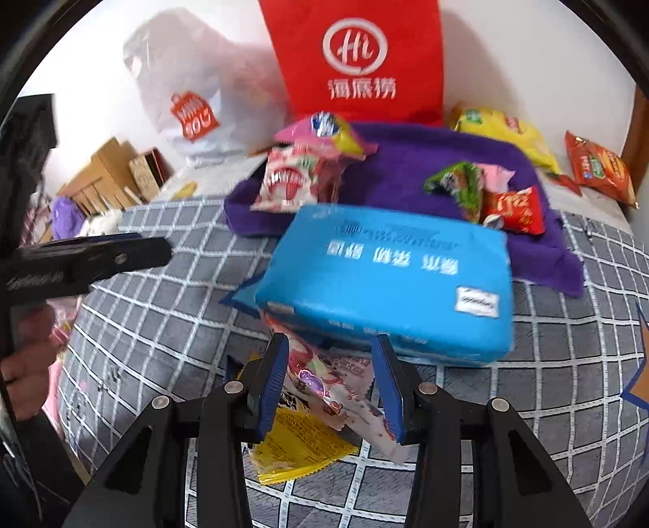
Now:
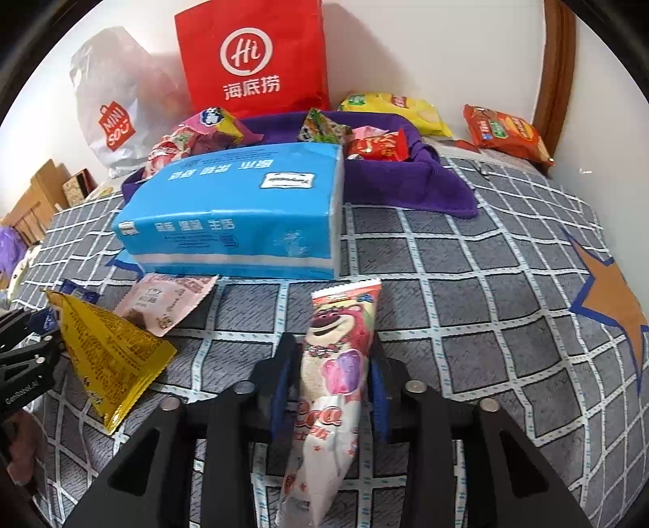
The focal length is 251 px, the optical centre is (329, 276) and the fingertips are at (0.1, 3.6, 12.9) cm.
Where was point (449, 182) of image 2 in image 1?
[571, 268]
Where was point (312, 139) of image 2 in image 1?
[457, 191]
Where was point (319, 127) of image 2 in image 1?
[468, 182]
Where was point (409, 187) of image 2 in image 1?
[541, 267]
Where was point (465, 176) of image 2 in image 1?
[575, 240]
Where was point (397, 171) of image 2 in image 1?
[537, 254]
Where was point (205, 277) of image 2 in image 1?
[363, 357]
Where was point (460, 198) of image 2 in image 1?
[574, 279]
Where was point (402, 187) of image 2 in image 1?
[536, 265]
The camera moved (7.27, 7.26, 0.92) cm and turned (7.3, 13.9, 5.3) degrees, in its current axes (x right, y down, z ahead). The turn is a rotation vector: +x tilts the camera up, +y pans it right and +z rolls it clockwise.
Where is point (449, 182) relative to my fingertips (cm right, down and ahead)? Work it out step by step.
Same point in image 1: (571, 268)
Lens distortion: large, but it has little effect on this depth
With the camera's turn undone = (571, 268) rotated by (-7.3, -13.9, -5.3) degrees = (474, 283)
Disparity in y = 283 − 182 = 101 px
Pixels from centre = 283 − 276 = 7 px
Depth = (focal length × move down − pixels from centre × move ahead) / disparity = (251 × 7.26 − 7 × 0.92) / 101 = (1822.26 − 6.44) / 101 = 1815.82 / 101 = 18.0 cm
Right of the camera ≈ 9.9 cm
Down from the camera ≈ -7.7 cm
From the fingertips = (right, down, depth) − fingertips = (9.9, -7.7, 18.0) − (0.1, 3.6, 12.9) = (9.8, -11.3, 5.1) cm
Would closing now pinch that exact spot? no
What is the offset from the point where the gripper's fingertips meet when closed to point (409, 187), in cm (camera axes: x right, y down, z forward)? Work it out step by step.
Same point in image 1: (541, 267)
Lens distortion: large, but it has little effect on this depth
With the camera's turn undone = (541, 267) rotated by (-7.3, -13.9, -5.3) degrees = (453, 284)
Disparity in y = 284 − 187 = 97 px
Pixels from centre = 284 − 276 = 8 px
Depth = (focal length × move down − pixels from centre × move ahead) / disparity = (251 × 7.26 − 8 × 0.92) / 97 = (1822.26 − 7.36) / 97 = 1814.9 / 97 = 18.7 cm
Right of the camera ≈ 6.4 cm
Down from the camera ≈ -7.2 cm
From the fingertips = (right, down, depth) − fingertips = (6.4, -7.2, 18.7) − (0.1, 3.6, 12.9) = (6.3, -10.8, 5.8) cm
Would closing now pinch that exact spot? no
